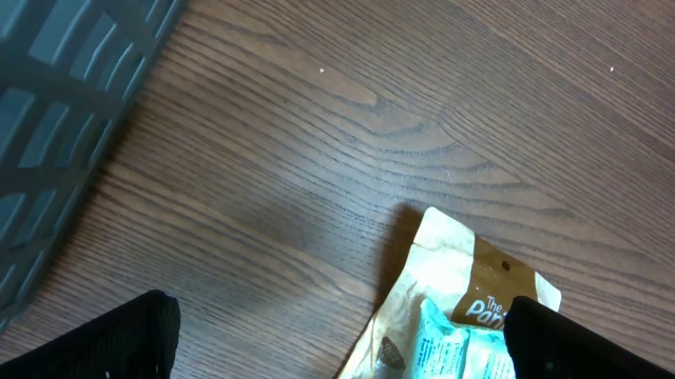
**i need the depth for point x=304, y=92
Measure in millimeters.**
approximately 235 mm

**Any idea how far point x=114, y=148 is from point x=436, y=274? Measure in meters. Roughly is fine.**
approximately 0.22 m

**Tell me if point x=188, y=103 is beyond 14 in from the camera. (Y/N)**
N

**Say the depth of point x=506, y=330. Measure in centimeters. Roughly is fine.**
approximately 10 cm

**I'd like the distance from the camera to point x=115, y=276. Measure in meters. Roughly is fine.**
approximately 0.22 m

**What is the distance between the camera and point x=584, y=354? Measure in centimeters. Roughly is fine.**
approximately 7 cm

